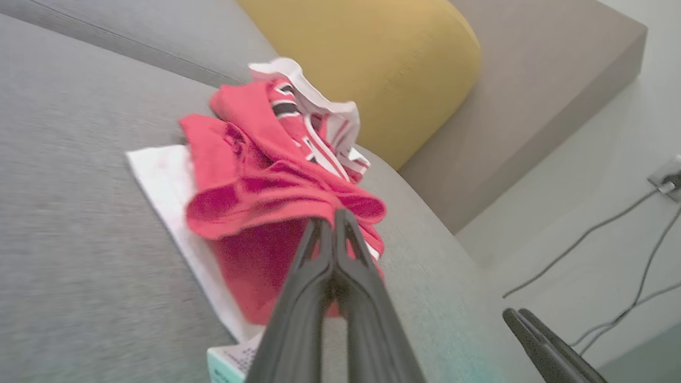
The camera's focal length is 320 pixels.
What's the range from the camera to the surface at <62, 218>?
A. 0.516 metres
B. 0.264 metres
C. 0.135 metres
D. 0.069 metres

C. 0.135 metres

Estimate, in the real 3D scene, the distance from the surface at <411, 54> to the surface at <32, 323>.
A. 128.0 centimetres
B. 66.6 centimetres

B. 66.6 centimetres

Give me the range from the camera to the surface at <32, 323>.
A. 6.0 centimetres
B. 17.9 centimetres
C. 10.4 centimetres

C. 10.4 centimetres

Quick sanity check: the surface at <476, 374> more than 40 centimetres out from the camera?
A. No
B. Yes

A. No

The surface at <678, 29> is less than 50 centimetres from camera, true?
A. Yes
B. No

B. No

